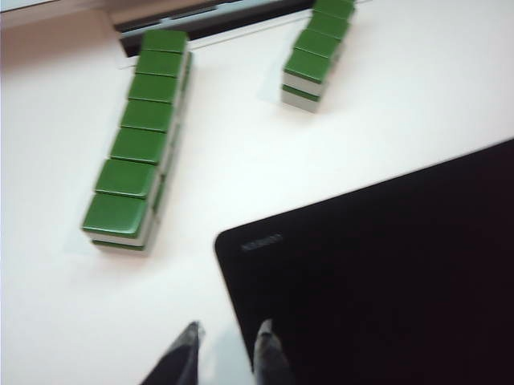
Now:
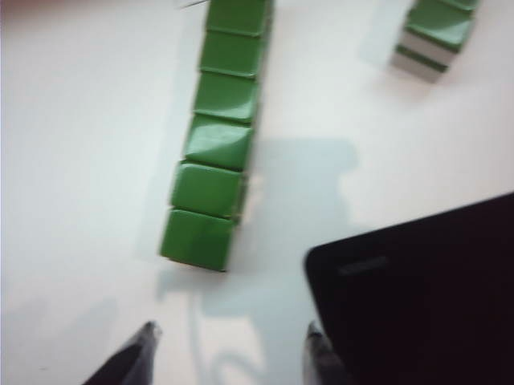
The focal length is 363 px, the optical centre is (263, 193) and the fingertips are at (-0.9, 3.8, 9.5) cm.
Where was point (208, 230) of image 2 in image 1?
[126, 207]
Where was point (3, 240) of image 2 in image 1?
out of view
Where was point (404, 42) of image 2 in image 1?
[286, 81]
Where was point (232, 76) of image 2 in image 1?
[153, 101]
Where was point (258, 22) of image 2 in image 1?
[176, 67]
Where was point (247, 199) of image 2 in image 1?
[167, 198]
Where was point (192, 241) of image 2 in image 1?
[112, 215]
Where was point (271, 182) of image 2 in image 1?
[188, 185]
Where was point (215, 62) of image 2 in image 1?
[140, 94]
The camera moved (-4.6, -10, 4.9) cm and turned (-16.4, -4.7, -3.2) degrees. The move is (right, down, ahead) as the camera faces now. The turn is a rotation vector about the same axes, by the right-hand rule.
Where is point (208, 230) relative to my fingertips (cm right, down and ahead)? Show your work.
In image 1: (126, 207)
Lens distortion: small
With the camera's turn undone = (126, 207) rotated by (16.4, 4.7, 3.2) degrees = (158, 95)
Parallax in y = 95 - 230 = -135 px
Pixels from centre = 95 - 193 = -98 px
Depth = (focal length · move down - pixels from centre · move ahead) / parallax = (363 · (-10) - (-98) · 4.9) / (-135) = (-3630 - (-480.2)) / (-135) = -3149.8 / (-135) = 23.3 cm
Right of the camera = (x - centre x) · depth / focal length = (208 - 263) · 23.3 / 363 = -3.5 cm
Down from the camera = (y - centre y) · depth / focal length = (230 - 193) · 23.3 / 363 = 2.4 cm
Offset = (right, down, depth) - fingertips = (-3.5, 2.4, 23.3) - (-0.9, 3.8, 9.5) = (-2.6, -1.4, 13.8) cm
Between the fingers? no
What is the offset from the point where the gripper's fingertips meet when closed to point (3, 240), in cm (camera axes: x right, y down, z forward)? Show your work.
In image 1: out of view, so can't triangulate
Depth by eye ≈ 27.7 cm
Right of the camera ≈ -19.7 cm
Down from the camera ≈ 3.5 cm
Offset = (right, down, depth) - fingertips = (-19.7, 3.5, 27.7) - (-0.9, 3.8, 9.5) = (-18.8, -0.3, 18.2) cm
Between the fingers? no
